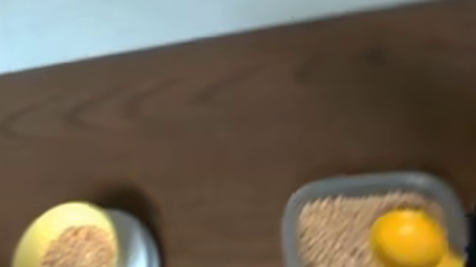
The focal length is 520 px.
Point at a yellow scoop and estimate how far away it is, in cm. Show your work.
Position in the image: (414, 254)
Endpoints: (373, 250), (448, 243)
Size in pixels = sqrt((448 - 373)**2 + (250 - 243)**2) = 75 px
True size ~ 6.6 cm
Depth = focal length * true size / size in pixels = 520 * 6.6 / 75 = 45.8 cm
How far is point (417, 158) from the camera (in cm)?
58.3
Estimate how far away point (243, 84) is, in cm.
70.5
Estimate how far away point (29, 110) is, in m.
0.786
